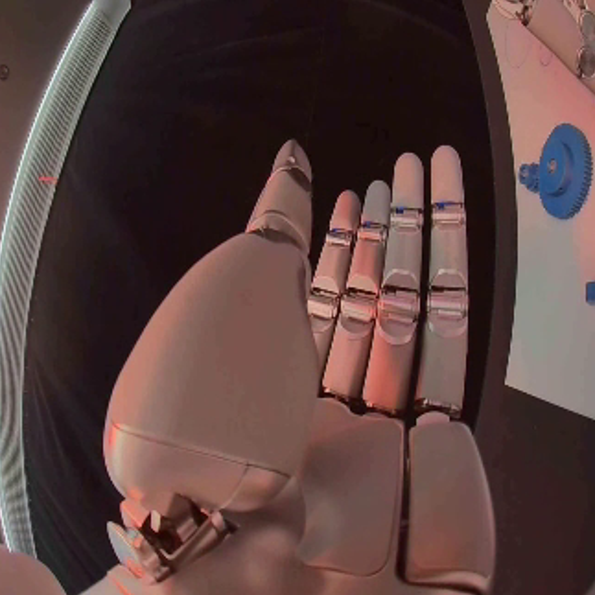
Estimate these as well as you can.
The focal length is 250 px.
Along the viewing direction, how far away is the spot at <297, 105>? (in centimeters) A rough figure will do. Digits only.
53

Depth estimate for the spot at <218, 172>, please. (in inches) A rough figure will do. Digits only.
22

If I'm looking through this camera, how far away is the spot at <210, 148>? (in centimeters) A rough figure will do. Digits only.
57

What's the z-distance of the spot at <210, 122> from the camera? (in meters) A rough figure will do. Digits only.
0.58

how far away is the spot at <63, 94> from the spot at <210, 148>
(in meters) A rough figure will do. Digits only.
0.90

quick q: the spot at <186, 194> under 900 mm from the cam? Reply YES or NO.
YES.

